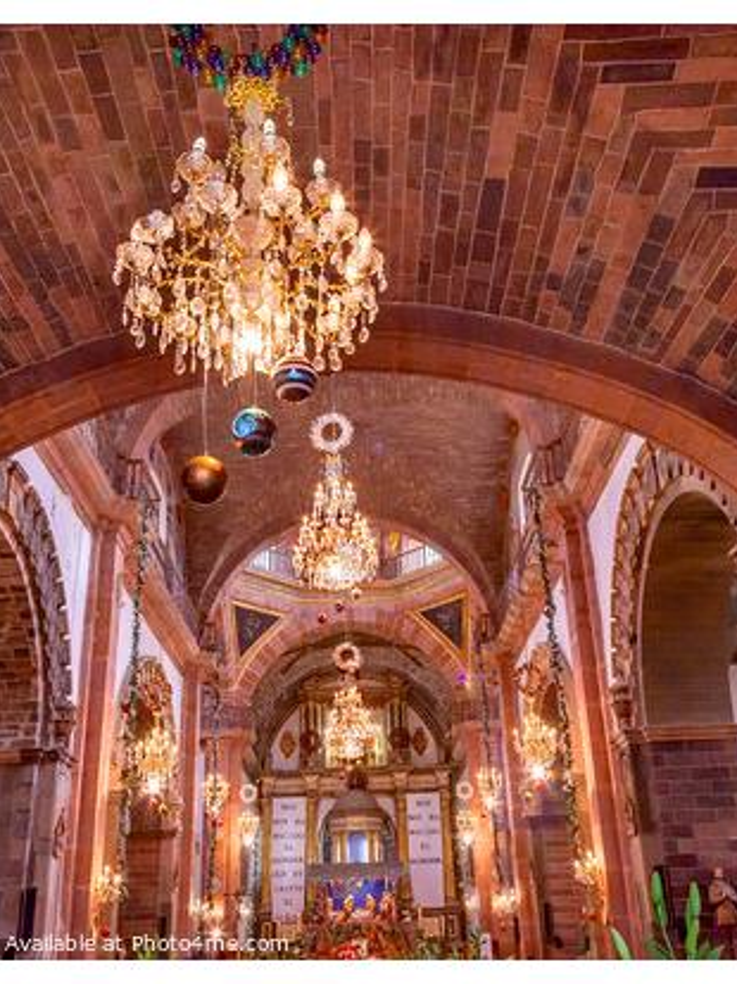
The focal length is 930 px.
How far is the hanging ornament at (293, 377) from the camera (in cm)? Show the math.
Endpoints: (295, 356), (295, 403)
True size ~ 25.9 cm
Size in pixels = 403 - 356 = 47 px
Depth = focal length * true size / size in pixels = 930 * 25.9 / 47 = 512.5 cm
